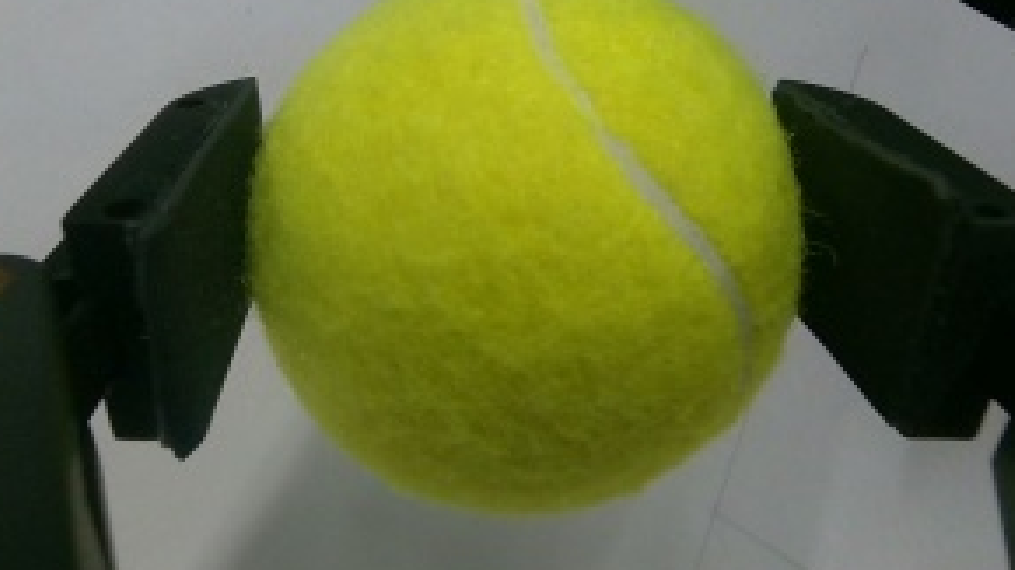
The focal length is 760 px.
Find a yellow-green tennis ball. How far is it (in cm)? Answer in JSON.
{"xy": [523, 218], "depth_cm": 7.8}
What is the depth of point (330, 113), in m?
0.089
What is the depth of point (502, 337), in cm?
7.9
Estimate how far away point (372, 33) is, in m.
0.091
